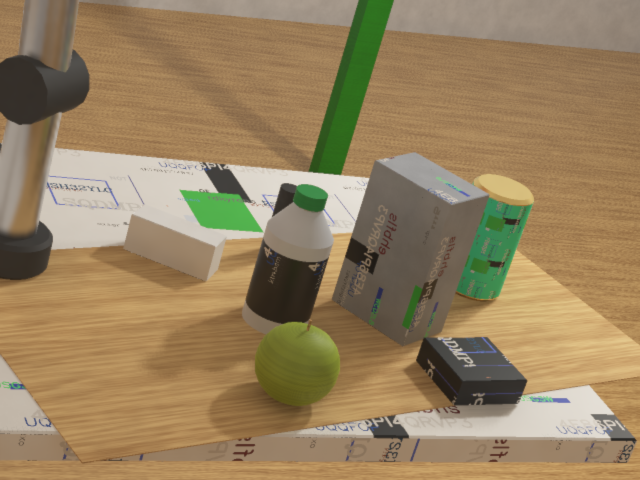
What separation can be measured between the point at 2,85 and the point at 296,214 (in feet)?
0.935

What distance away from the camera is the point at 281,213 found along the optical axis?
4.533ft

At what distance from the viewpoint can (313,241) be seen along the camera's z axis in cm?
136.8

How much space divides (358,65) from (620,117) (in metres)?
1.428

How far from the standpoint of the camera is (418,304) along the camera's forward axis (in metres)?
1.436

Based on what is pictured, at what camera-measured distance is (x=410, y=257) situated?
1429mm

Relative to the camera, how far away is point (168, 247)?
4.796ft

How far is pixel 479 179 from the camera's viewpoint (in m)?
1.565

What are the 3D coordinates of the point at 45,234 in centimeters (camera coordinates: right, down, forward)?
(-25.3, -0.5, 138.5)

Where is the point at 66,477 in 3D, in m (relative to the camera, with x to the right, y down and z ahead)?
(-0.365, 0.342, 2.161)

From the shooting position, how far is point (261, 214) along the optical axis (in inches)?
64.63

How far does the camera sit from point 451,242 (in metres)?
1.426

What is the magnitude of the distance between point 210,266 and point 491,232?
30.1 cm

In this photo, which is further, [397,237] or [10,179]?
[397,237]

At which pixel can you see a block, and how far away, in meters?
(174, 242), 1.458 meters

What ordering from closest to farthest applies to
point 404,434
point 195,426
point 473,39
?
point 195,426
point 404,434
point 473,39

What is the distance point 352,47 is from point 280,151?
35.8 cm

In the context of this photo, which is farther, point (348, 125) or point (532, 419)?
point (348, 125)
